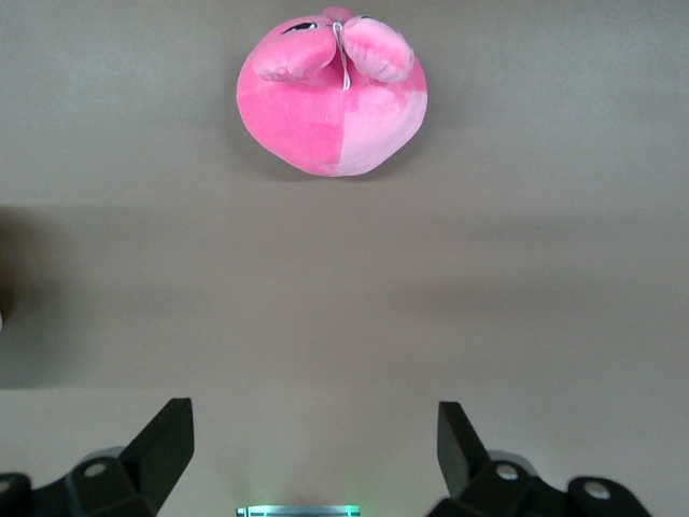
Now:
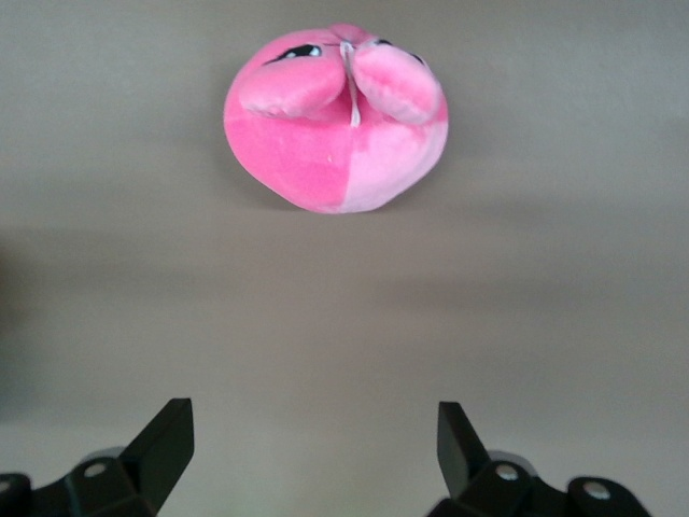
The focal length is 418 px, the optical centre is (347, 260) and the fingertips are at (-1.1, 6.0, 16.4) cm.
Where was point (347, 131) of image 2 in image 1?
[340, 94]
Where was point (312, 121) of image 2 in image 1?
[311, 86]
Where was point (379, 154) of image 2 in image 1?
[367, 113]
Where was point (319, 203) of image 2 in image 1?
[319, 161]
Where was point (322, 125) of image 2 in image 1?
[320, 90]
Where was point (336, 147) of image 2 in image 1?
[331, 107]
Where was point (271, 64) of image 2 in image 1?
[279, 36]
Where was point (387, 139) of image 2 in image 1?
[373, 100]
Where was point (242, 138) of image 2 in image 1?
[253, 109]
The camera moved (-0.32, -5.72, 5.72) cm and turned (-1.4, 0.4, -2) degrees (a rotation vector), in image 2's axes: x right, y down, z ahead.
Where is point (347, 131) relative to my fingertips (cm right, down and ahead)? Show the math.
Match in image 1: (340, 94)
Lens distortion: small
Corrected for the turn = (340, 94) rotated by (1.4, -0.4, 2) degrees = (343, 82)
Shift in y = 82 - 131 = -49 px
Pixels from centre = 82 - 260 = -178 px
Depth = (focal length · move down - pixels from centre · move ahead) / shift = (418 · (-5.72) - (-178) · 5.72) / (-49) = (-2390.96 - (-1018.16)) / (-49) = -1372.8 / (-49) = 28.0 cm
Right of the camera = (x - centre x) · depth / focal length = (347 - 347) · 28.0 / 418 = 0.0 cm
Down from the camera = (y - centre y) · depth / focal length = (131 - 260) · 28.0 / 418 = -8.6 cm
Offset = (right, down, depth) - fingertips = (0.0, -8.6, 28.0) - (-1.1, 6.0, 16.4) = (1.1, -14.6, 11.6) cm
Between the fingers? no
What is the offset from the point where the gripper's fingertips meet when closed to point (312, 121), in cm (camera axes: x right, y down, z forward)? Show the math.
Match in image 1: (311, 86)
Lens distortion: small
Corrected for the turn = (311, 86) rotated by (1.4, -0.4, 2) degrees = (314, 73)
Shift in y = 73 - 121 = -48 px
Pixels from centre = 73 - 260 = -187 px
Depth = (focal length · move down - pixels from centre · move ahead) / shift = (418 · (-5.72) - (-187) · 5.72) / (-48) = (-2390.96 - (-1069.64)) / (-48) = -1321.32 / (-48) = 27.5 cm
Right of the camera = (x - centre x) · depth / focal length = (312 - 347) · 27.5 / 418 = -2.3 cm
Down from the camera = (y - centre y) · depth / focal length = (121 - 260) · 27.5 / 418 = -9.1 cm
Offset = (right, down, depth) - fingertips = (-2.3, -9.1, 27.5) - (-1.1, 6.0, 16.4) = (-1.2, -15.1, 11.1) cm
Between the fingers? no
